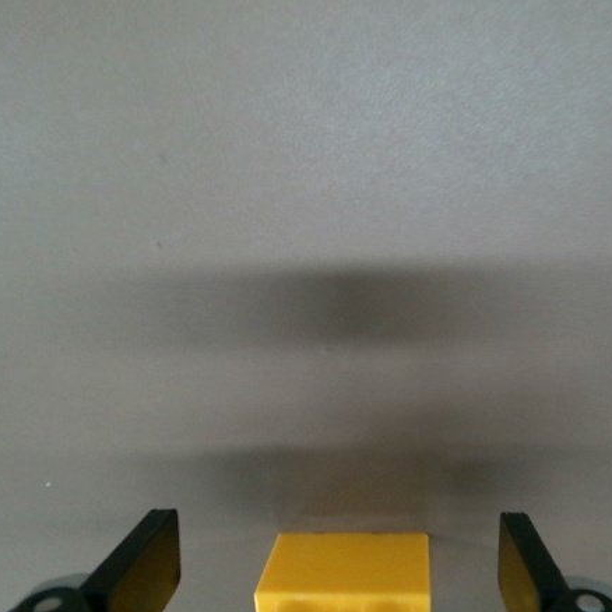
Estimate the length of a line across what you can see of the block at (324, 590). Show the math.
Real size ≈ 6.1 cm
Edge pixels: (256, 590), (431, 590)
Size in the image = 431 − 256 = 175 px
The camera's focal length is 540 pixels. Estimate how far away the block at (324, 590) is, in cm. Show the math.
Distance = focal length × real size ÷ size in the image = 540 × 6.1 ÷ 175 = 18.8 cm
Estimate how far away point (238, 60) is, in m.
0.186
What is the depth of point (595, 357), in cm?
20.2
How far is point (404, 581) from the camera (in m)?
0.193
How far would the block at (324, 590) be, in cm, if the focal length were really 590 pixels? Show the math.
Distance = focal length × real size ÷ size in the image = 590 × 6.1 ÷ 175 = 20.6 cm
